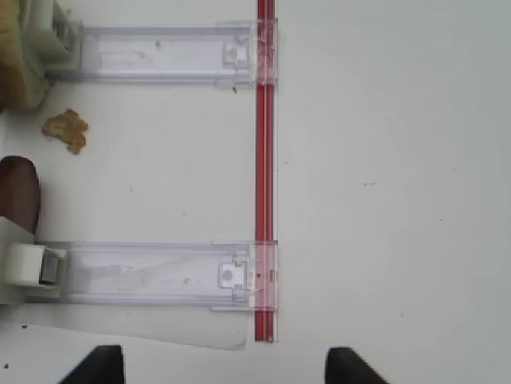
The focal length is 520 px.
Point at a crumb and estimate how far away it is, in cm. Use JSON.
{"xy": [66, 126], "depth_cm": 30.3}
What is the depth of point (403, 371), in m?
0.278
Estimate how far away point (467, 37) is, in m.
0.308
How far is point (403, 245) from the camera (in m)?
0.289
